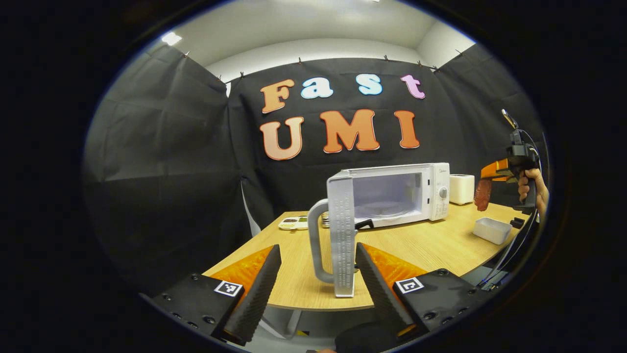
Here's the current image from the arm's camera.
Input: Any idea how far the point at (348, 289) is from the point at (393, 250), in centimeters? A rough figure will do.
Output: Approximately 25 cm
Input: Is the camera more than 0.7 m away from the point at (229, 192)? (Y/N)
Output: Y
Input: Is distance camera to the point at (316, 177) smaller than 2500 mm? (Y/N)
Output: Y
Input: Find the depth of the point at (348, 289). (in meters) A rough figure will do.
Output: Approximately 0.18 m
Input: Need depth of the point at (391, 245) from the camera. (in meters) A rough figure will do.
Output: Approximately 0.39 m
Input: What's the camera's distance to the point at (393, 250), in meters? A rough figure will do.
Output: Approximately 0.36 m
